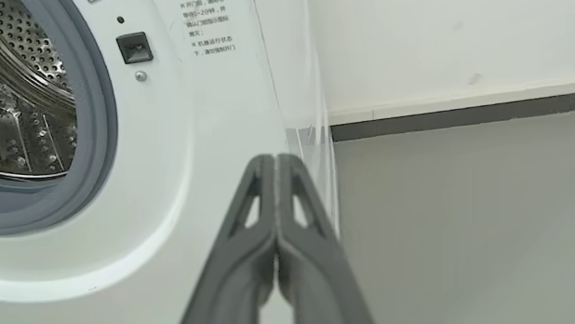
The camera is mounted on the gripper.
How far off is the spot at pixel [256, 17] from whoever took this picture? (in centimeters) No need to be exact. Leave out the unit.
30
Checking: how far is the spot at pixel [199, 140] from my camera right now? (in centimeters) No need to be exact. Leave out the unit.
36
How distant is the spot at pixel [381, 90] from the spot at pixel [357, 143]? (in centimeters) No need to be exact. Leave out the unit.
13
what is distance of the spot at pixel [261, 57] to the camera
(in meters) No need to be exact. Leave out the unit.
0.32
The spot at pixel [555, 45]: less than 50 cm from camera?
nope
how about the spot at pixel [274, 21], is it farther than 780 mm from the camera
nope
